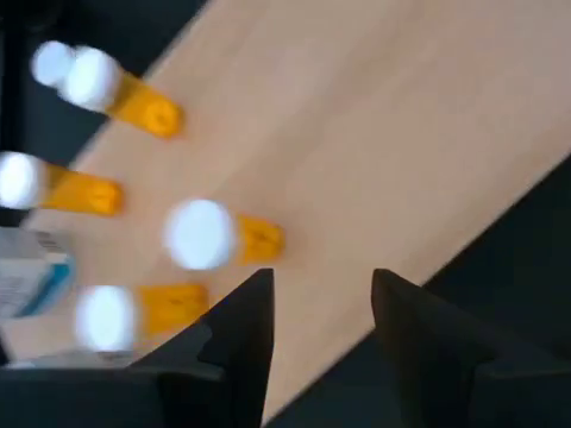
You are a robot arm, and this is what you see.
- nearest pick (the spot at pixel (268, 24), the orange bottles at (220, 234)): the orange bottles at (220, 234)
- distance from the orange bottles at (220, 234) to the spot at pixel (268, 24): 0.132 m
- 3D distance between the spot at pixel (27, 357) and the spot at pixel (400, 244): 0.242 m
